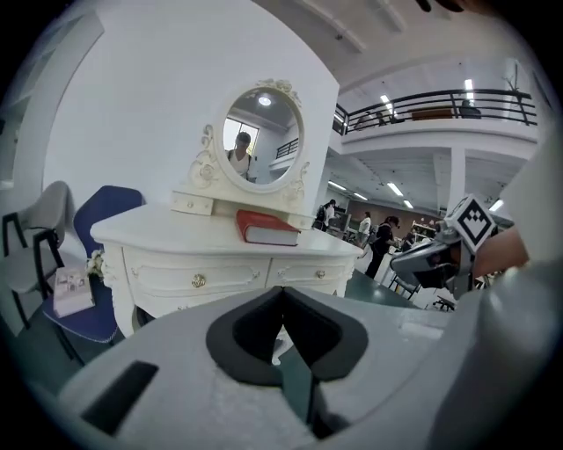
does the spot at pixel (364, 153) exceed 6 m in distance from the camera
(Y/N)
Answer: N.
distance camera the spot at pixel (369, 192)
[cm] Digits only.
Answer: 539.3
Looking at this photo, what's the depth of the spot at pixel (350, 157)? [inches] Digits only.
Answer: 119.6
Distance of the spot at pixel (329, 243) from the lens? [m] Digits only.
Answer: 0.594
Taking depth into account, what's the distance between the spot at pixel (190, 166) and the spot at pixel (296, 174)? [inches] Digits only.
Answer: 22.6
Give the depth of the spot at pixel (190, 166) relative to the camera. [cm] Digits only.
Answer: 52.1
